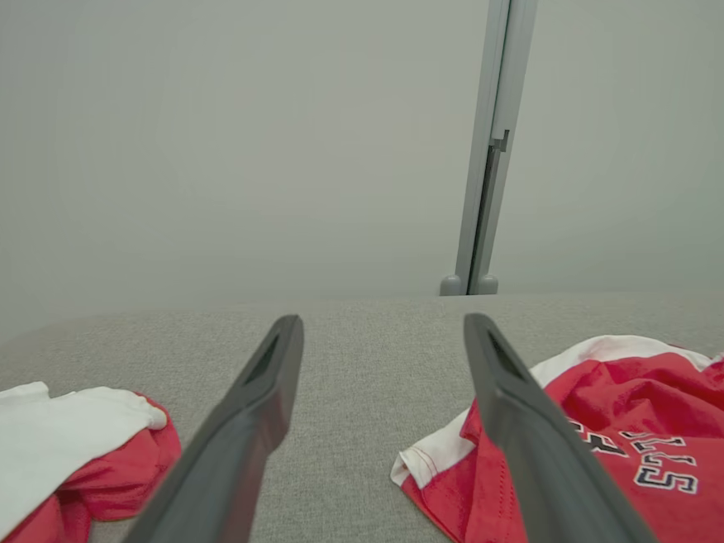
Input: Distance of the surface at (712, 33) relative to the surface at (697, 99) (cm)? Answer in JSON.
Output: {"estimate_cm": 10.0}
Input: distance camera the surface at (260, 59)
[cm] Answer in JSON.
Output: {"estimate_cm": 61.0}
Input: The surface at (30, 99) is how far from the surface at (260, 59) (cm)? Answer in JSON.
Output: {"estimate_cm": 33.7}
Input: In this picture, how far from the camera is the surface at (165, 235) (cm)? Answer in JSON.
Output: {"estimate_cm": 71.2}
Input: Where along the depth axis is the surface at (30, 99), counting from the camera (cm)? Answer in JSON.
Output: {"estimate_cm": 61.3}
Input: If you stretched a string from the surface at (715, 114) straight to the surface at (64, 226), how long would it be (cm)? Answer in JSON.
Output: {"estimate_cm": 112.3}
